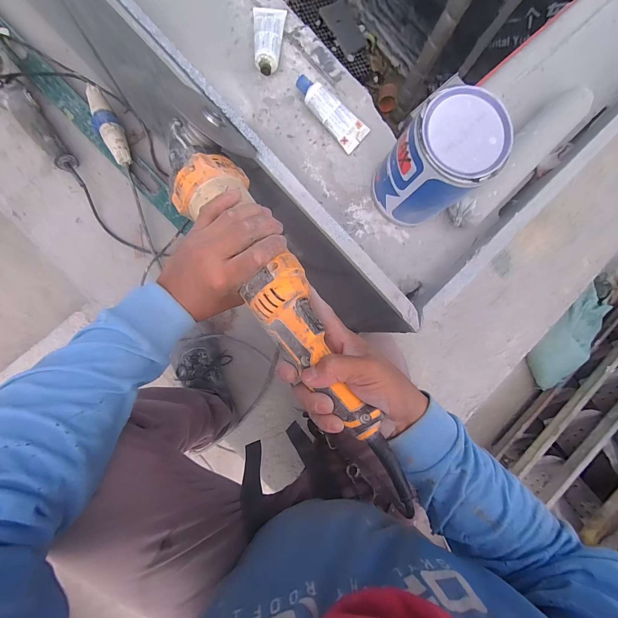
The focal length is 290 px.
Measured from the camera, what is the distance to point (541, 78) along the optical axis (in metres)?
0.449

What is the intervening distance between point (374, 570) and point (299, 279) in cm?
25.6

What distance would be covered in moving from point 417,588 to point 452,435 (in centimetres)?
11.6

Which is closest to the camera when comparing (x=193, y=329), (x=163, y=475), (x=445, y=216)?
(x=163, y=475)

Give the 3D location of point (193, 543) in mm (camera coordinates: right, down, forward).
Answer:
(-129, 261, 329)

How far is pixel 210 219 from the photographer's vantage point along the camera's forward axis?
0.271 m

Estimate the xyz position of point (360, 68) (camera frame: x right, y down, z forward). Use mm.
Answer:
(280, -1308, 1604)

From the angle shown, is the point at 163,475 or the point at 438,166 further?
the point at 163,475

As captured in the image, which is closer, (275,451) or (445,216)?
(445,216)

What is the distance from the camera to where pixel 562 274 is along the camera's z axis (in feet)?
2.950

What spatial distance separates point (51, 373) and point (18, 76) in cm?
93.9

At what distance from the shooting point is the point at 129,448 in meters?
0.308

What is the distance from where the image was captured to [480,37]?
1.298 metres

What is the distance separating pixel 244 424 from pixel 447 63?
1.867 metres

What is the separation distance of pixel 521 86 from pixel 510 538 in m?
0.592

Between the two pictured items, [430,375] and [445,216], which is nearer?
[445,216]

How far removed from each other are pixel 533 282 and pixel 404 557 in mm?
908

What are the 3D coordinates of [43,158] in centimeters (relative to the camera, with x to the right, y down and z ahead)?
(-67.7, -38.4, 75.2)

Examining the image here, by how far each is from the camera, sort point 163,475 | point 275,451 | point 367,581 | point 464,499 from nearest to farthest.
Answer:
point 367,581, point 464,499, point 163,475, point 275,451

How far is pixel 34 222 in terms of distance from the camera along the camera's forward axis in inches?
29.38

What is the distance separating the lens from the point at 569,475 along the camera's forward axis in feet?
4.288

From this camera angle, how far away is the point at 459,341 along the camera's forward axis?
848 mm

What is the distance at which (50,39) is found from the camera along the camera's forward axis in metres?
0.779
